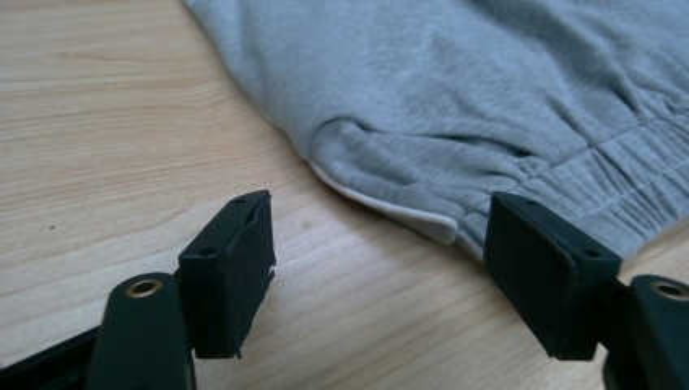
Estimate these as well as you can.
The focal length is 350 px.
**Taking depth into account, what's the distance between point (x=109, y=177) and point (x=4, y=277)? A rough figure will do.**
4 cm

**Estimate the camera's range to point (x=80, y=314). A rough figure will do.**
10 cm

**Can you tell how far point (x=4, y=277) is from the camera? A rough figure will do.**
10 cm

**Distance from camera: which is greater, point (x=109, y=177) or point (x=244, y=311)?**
Point (x=109, y=177)

